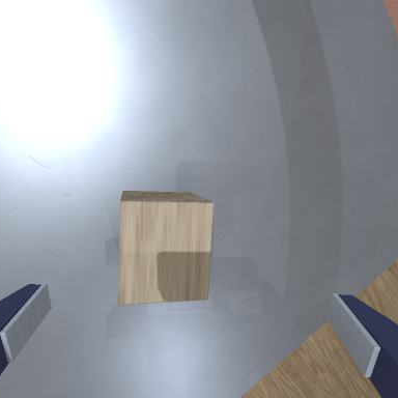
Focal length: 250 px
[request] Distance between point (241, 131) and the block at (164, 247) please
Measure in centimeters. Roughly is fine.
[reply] 13 centimeters.
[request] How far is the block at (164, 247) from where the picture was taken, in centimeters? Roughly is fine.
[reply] 15 centimeters.
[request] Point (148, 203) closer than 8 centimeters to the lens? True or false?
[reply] False.
